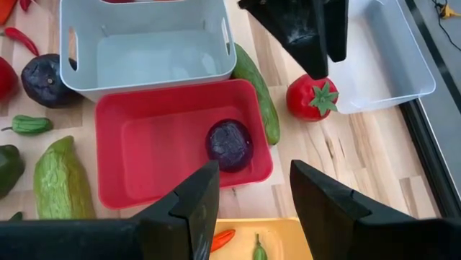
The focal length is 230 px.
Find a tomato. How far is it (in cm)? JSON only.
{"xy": [310, 95], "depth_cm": 30.4}
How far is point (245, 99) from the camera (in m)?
0.314
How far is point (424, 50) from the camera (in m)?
1.555
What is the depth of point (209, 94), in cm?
30.4
